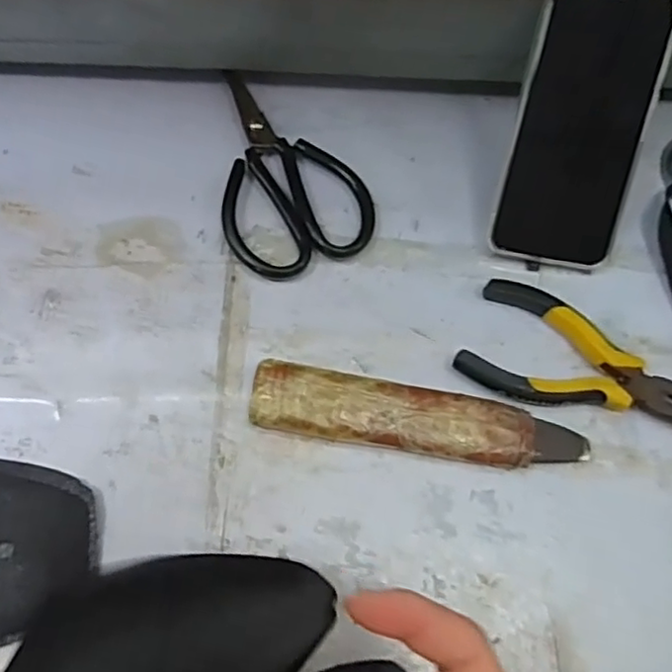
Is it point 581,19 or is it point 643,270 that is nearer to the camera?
point 581,19

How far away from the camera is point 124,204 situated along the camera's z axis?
16.77 inches

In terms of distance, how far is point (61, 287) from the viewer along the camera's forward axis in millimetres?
397

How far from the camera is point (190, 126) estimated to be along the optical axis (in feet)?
1.46

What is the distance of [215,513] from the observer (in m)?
0.36

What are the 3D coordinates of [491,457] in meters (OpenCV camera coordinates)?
(0.082, 0.067, 0.377)

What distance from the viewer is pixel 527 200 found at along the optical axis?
0.42m

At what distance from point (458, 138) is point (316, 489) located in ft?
0.88

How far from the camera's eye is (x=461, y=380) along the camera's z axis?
397mm

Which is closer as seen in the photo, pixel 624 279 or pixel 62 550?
pixel 62 550

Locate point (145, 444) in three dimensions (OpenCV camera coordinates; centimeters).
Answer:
(-11.6, 6.4, 36.8)

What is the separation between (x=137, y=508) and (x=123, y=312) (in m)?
0.12

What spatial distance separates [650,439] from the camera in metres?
0.40

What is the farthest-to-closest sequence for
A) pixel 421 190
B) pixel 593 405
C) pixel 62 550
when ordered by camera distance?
pixel 421 190, pixel 593 405, pixel 62 550

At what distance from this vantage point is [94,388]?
37.6cm

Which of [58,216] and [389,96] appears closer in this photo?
[58,216]

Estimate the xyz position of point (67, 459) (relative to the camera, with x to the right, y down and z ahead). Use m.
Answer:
(-0.160, 0.072, 0.358)

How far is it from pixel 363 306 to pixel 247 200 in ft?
0.36

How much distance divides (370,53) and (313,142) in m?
0.07

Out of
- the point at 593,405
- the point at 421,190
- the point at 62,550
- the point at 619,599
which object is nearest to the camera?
the point at 62,550

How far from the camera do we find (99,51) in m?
0.42

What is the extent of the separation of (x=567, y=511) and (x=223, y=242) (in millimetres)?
261

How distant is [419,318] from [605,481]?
0.453ft
